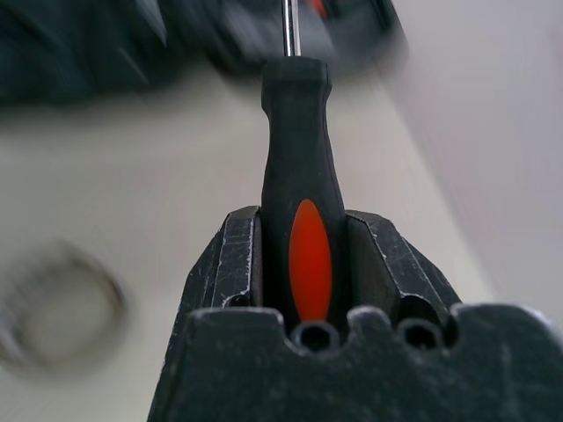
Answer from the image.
<question>For point (276, 265) and point (25, 355), whose distance to the camera is larger?</question>
<answer>point (25, 355)</answer>
<question>Is the gap between the camera and point (302, 244) smaller than 4.3cm? Write 1 for yes and 0 for no.</question>
<answer>0</answer>
<question>What's the distance to point (347, 213) from the camera position? Report lengths in cm. Round it.</question>
<answer>10cm</answer>
<question>Please tell me whether point (378, 296) or point (265, 202) is farther from the camera.</question>
<answer>point (265, 202)</answer>
<question>Kindly provide the distance between point (347, 213) and point (378, 296). Report lengths in cm. Round it.</question>
<answer>3cm</answer>
<question>Depth reading at point (289, 233)? Report lengths in cm. Round it.</question>
<answer>9cm</answer>
